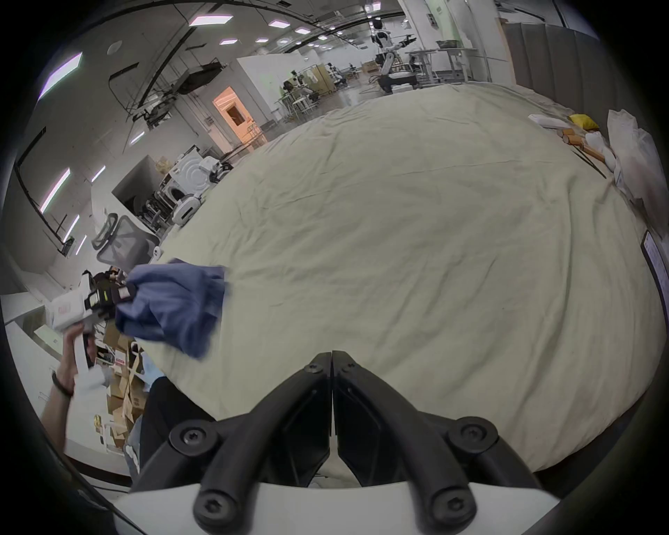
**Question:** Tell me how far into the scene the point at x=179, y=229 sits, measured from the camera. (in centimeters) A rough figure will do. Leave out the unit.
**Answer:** 78

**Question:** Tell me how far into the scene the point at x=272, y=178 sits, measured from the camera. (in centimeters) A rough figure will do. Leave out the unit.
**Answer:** 49

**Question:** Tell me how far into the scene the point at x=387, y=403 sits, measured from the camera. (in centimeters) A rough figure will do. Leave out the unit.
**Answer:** 6

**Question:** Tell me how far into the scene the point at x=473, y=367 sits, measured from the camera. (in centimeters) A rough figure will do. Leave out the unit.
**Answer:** 12

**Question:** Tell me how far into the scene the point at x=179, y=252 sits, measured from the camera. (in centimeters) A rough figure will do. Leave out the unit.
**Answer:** 56

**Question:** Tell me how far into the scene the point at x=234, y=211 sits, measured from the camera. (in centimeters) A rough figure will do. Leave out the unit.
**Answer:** 48

